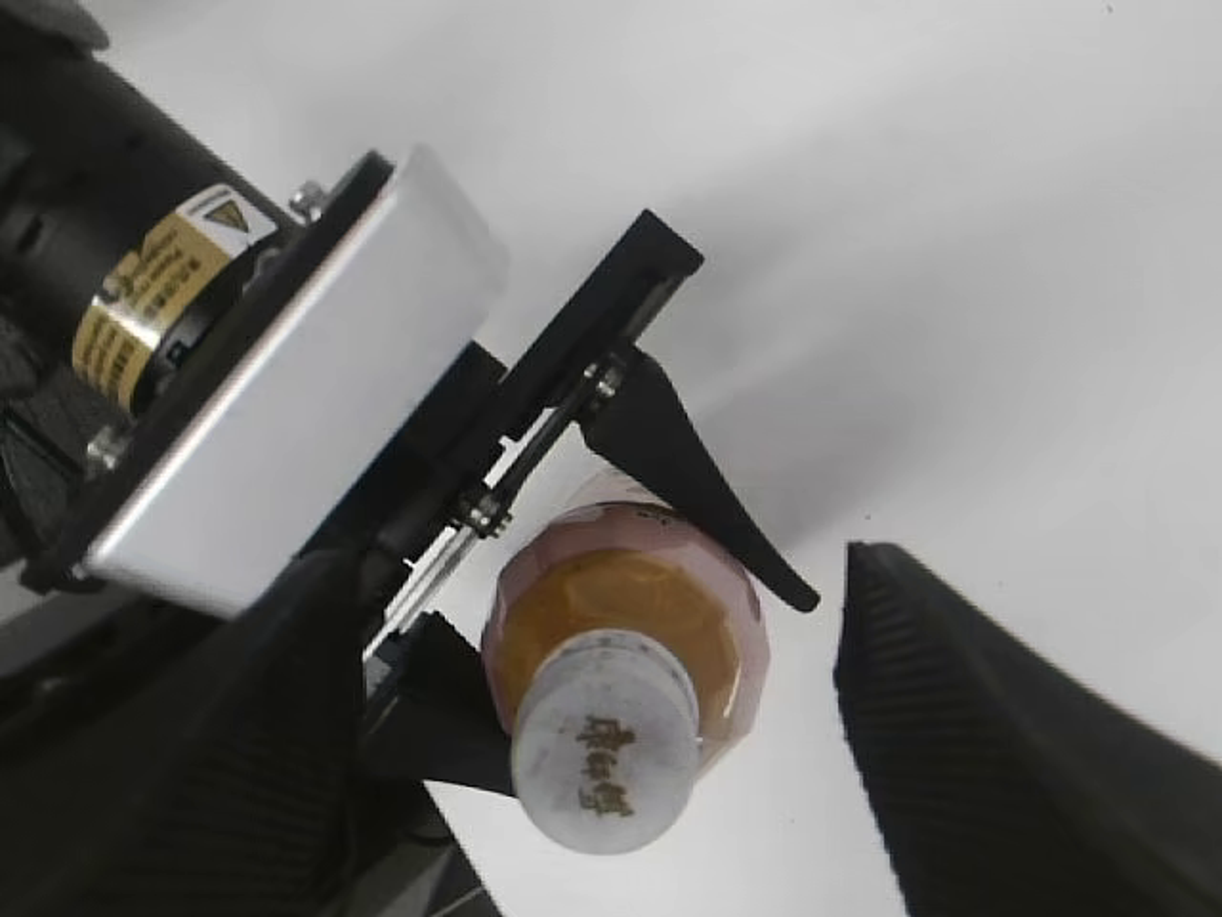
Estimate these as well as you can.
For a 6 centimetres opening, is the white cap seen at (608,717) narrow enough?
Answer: Yes
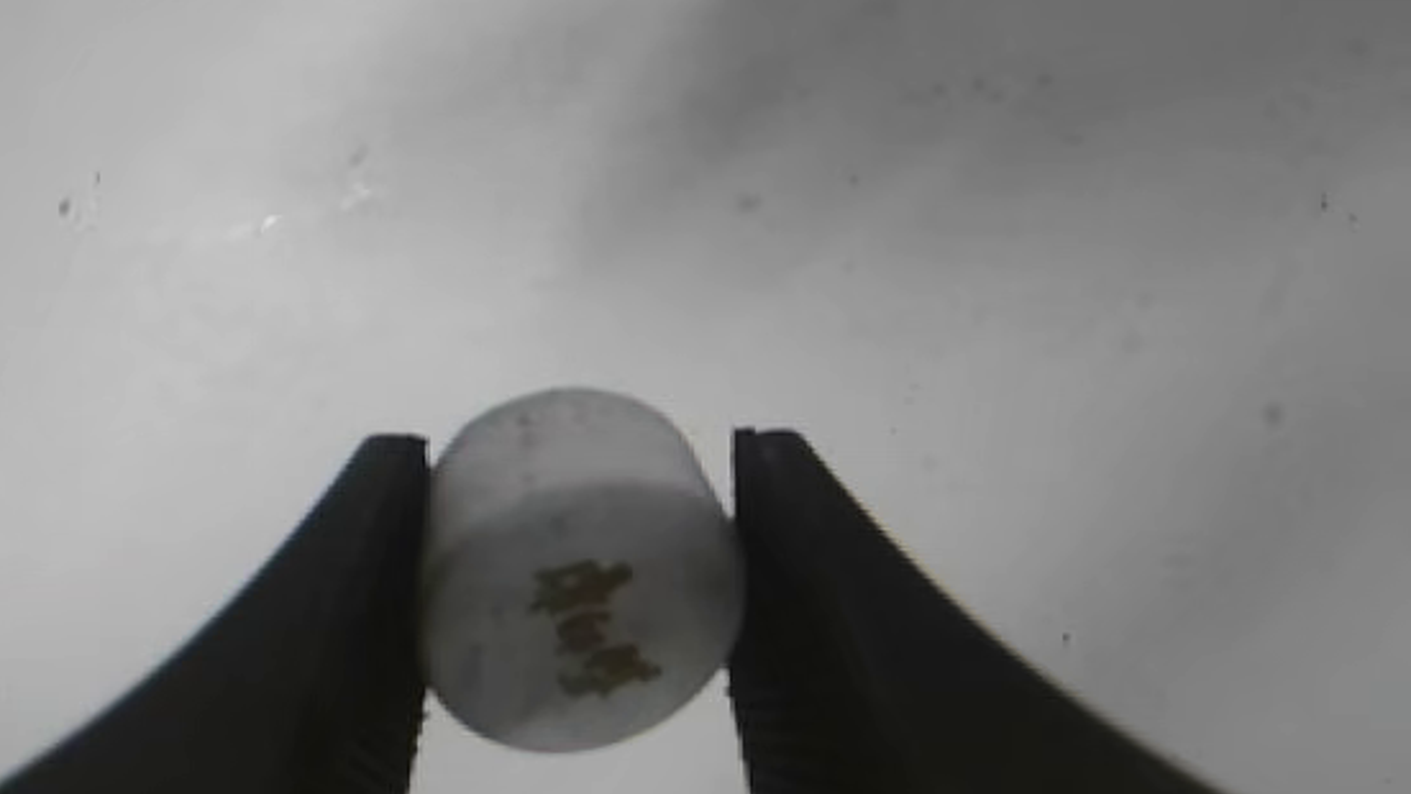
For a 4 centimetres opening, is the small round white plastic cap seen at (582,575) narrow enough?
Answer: Yes
